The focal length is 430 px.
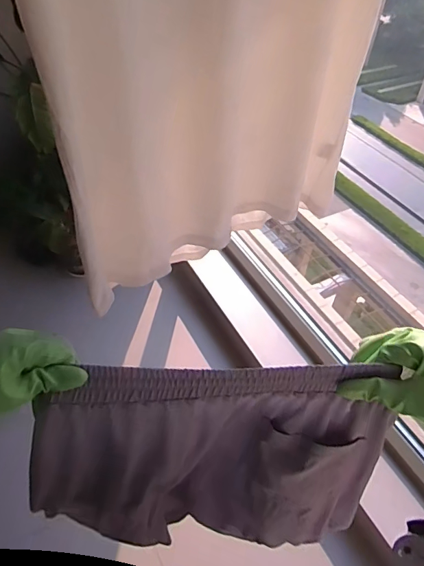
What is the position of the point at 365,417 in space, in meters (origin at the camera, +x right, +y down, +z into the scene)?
(0.163, 0.143, 0.455)

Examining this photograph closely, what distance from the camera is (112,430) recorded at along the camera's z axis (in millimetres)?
454

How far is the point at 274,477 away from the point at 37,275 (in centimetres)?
214.6

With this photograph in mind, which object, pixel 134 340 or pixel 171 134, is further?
pixel 134 340

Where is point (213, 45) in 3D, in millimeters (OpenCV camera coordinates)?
(2, -242, 438)

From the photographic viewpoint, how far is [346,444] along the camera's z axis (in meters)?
0.476

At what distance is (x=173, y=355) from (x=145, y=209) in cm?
158.8

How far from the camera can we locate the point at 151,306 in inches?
87.47

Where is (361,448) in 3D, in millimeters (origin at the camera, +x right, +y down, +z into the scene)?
(168, 185, 480)

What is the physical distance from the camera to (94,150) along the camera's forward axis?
1.389ft

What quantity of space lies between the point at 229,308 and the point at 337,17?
62.15 inches

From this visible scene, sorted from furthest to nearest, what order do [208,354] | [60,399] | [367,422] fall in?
[208,354] → [367,422] → [60,399]

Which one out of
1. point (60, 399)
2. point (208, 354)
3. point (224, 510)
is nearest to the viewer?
point (60, 399)

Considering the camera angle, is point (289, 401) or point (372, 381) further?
point (289, 401)

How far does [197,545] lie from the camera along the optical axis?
183.1 cm

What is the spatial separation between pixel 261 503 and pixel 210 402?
215 millimetres

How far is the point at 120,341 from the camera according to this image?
2324 mm

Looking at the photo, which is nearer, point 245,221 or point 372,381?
point 372,381

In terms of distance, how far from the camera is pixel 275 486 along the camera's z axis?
0.513m

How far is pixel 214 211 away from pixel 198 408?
0.267 metres

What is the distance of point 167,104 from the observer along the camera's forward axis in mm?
455

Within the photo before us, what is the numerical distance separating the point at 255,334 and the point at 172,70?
1.588 m

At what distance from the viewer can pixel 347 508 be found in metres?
0.589
